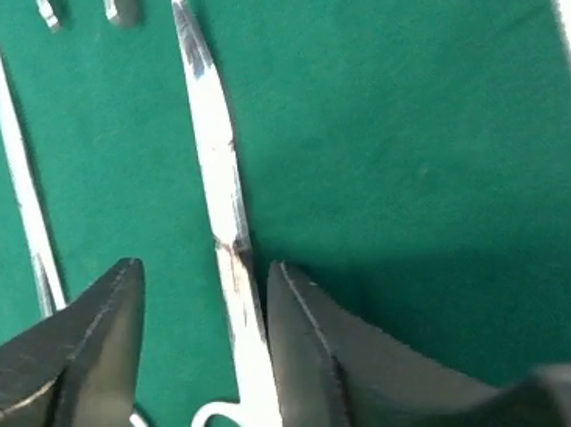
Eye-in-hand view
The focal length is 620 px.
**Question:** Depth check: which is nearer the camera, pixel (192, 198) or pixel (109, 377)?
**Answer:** pixel (109, 377)

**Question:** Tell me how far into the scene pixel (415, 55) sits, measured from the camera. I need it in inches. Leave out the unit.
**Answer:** 5

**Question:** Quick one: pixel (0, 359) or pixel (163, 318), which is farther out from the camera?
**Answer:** pixel (163, 318)

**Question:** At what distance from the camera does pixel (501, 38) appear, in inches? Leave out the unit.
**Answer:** 5

